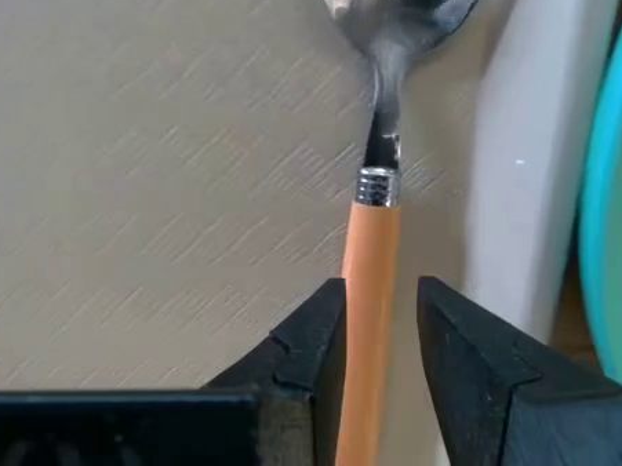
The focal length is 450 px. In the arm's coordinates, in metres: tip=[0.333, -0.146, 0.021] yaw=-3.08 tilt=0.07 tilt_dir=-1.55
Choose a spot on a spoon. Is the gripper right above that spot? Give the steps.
Spoon: pixel (375, 177)
Spot straight below the gripper: (379, 270)
Offset right in the picture ≈ -0.001 m
Offset up in the picture ≈ 0.025 m
Picture right, in the arm's axes = (cos(yaw), sin(yaw)) = (cos(-3.08), sin(-3.08)) = (-0.998, -0.062)
Picture up, in the arm's axes = (-sin(yaw), cos(yaw)) = (0.062, -0.998)
Move = offset right · picture right + offset up · picture up = -0.001 · (-0.998, -0.062) + 0.025 · (0.062, -0.998) = (0.003, -0.025) m
Goal = tip + move = (0.333, -0.146) + (0.003, -0.025) = (0.336, -0.171) m
Length of the move = √(0.003² + (-0.025)²) = 0.025 m
Lined up (within 0.02 m)? 0.025 ≥ 0.02, so no
